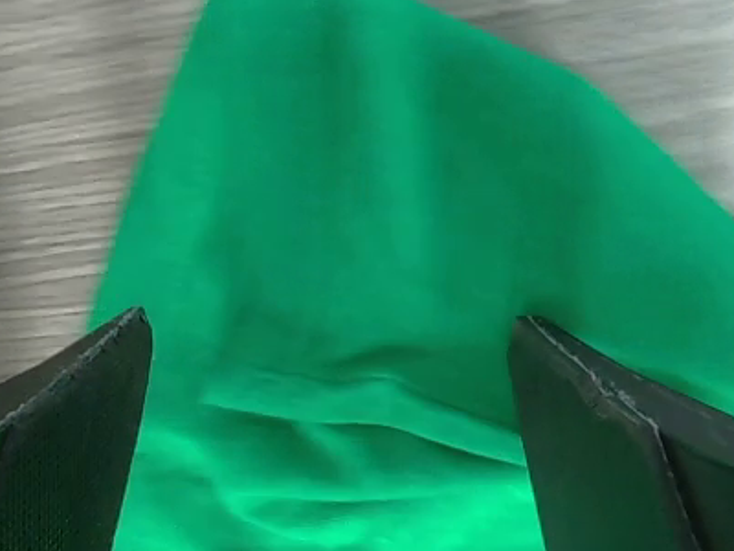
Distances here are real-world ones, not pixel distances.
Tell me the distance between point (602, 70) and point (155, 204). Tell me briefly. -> 9.8 centimeters
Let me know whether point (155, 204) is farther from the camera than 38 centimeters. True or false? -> False.
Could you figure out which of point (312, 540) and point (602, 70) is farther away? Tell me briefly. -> Looks like point (312, 540).
